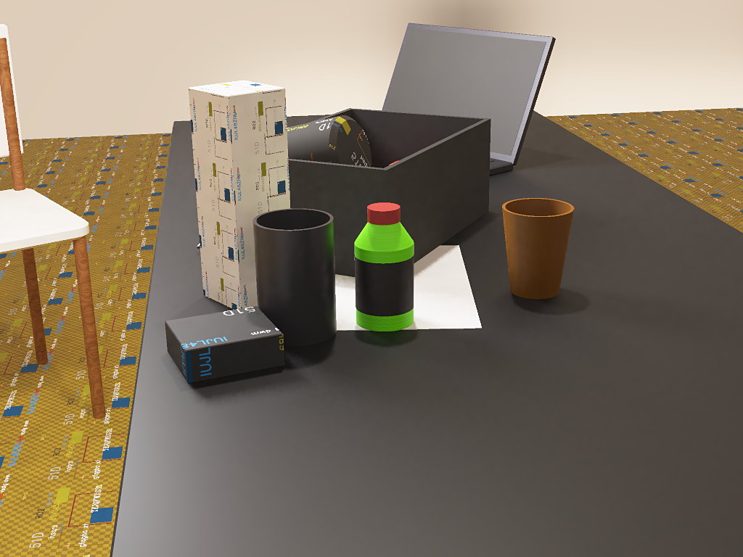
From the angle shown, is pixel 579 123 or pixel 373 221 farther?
pixel 579 123

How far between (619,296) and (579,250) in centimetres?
15.2

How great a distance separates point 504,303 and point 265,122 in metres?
0.29

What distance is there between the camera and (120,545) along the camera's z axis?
63.7cm

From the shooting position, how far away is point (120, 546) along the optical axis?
0.64 m

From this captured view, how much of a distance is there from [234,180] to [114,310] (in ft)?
7.07

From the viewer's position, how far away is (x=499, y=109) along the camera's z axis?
1.58 metres

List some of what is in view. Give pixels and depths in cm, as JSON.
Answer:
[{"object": "mug", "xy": [297, 273], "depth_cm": 90.4}, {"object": "cup", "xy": [536, 245], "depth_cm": 100.5}]

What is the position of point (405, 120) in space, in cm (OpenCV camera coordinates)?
(4.5, -20.6, 134.2)

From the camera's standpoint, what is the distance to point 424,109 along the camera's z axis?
1.69 metres

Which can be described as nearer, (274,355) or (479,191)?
(274,355)

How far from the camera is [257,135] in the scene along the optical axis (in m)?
0.97

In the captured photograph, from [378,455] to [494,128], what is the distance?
929 mm

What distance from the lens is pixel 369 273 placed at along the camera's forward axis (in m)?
0.94

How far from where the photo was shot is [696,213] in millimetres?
1311

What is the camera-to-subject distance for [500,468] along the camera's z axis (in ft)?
2.35

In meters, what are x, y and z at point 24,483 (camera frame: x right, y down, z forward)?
(-0.703, 0.415, 2.096)
